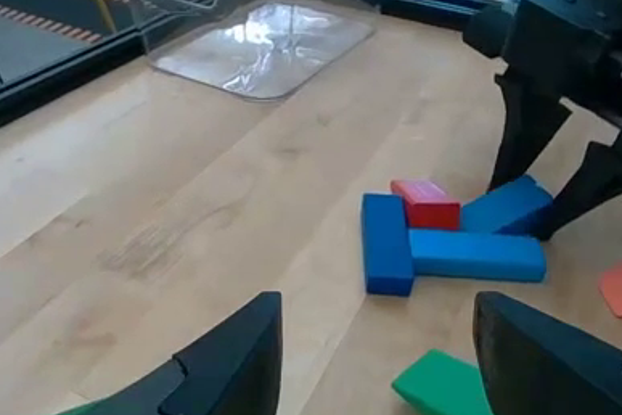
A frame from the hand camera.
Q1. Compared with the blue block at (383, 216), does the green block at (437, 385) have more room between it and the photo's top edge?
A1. yes

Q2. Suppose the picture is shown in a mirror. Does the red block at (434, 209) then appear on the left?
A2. yes

